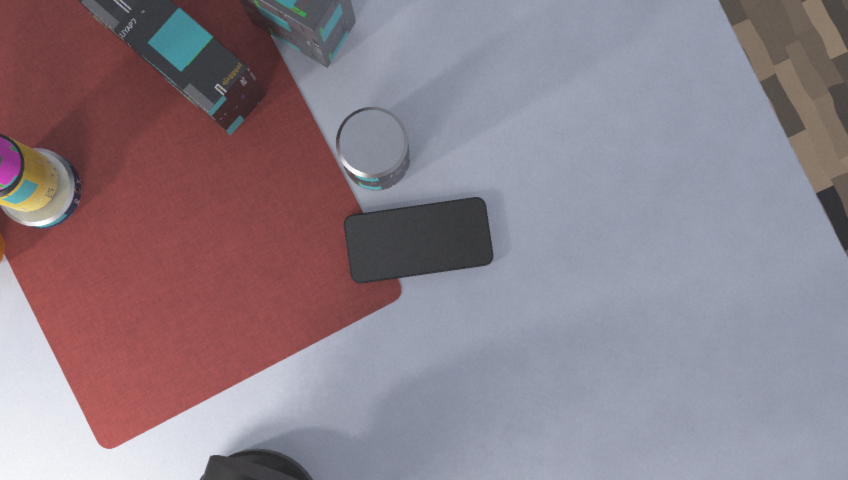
1. Estimate the distance between the camera and pixel (x=290, y=38).
Looks like 1.37 meters.
2. From the camera's point of view, is the phone at (x=418, y=240) more than 0.82 meters away?
yes
3. Tell me how far it is between the can at (x=373, y=148) and the phone at (x=418, y=240).
It comes to 0.14 meters.
4. Checking: how far is the can at (x=373, y=148) from my camera right now?
It's roughly 1.30 meters from the lens.
5. How far from the camera would you say pixel (x=367, y=255) is?
Its depth is about 1.39 meters.
6. Compute the depth of pixel (x=392, y=163) in camera coordinates.
About 1.29 meters from the camera.
